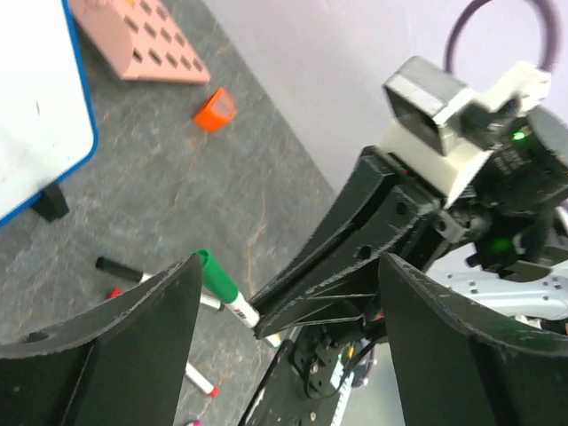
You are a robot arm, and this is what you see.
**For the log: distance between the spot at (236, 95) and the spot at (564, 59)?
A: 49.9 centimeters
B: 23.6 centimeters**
A

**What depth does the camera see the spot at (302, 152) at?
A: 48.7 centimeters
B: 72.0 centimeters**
B

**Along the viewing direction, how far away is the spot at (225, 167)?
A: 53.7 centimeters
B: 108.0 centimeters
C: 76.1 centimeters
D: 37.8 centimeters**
A

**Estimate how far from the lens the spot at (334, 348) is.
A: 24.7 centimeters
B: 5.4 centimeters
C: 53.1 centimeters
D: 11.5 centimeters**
C

